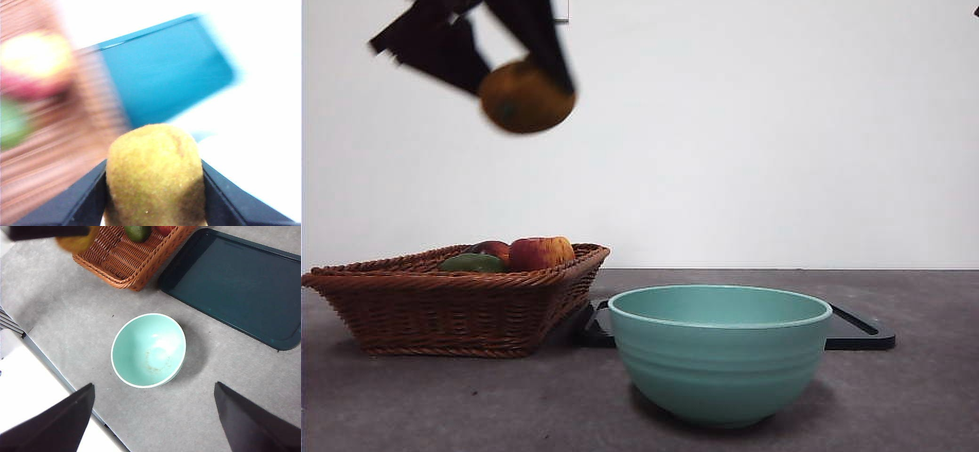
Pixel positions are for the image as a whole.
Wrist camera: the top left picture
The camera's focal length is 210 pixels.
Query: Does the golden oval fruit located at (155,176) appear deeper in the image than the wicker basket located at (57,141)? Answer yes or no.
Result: no
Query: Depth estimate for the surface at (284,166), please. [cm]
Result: Looks like 35 cm.
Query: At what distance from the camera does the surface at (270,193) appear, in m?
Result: 0.33 m.
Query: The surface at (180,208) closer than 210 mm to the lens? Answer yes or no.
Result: yes
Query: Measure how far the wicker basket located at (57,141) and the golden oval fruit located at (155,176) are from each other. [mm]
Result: 211 mm
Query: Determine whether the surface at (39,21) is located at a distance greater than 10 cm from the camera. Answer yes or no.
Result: yes
